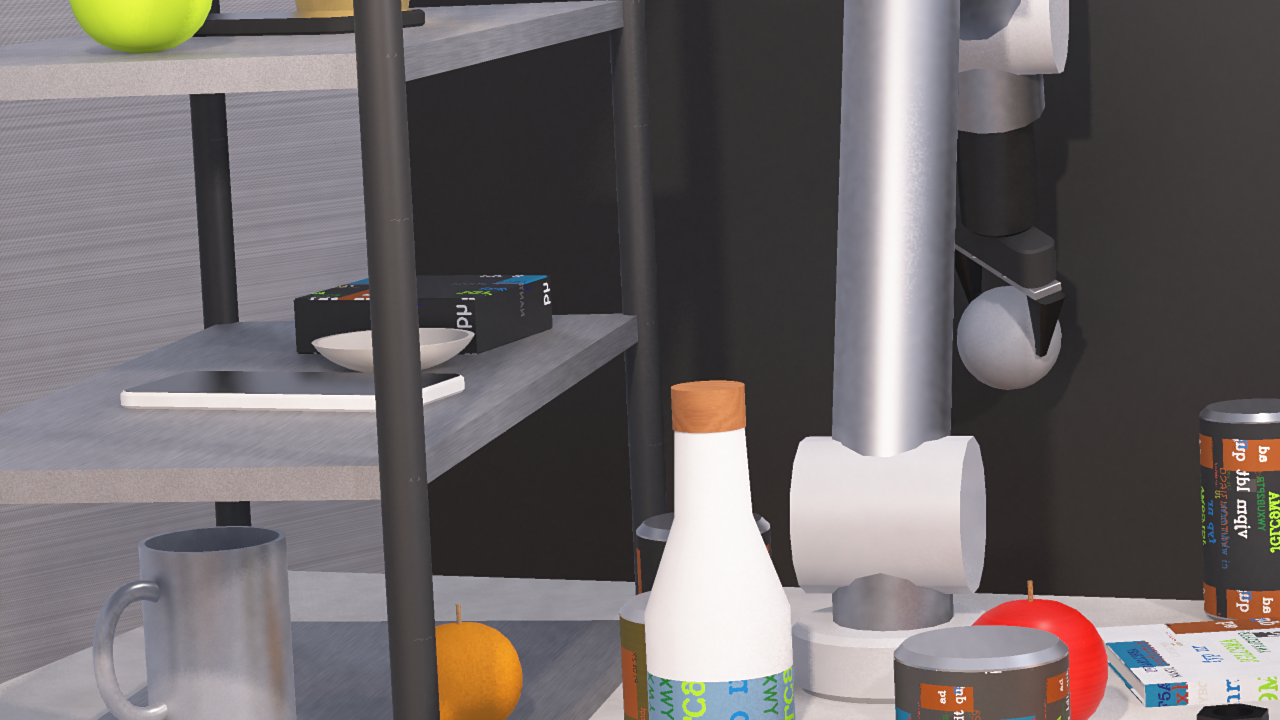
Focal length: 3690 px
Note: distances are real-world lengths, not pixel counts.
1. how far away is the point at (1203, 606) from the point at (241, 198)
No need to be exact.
2.5 metres.
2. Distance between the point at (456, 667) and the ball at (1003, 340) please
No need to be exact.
0.6 metres.
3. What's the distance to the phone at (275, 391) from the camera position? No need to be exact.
1.8 metres.
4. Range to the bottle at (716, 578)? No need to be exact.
1.5 metres.
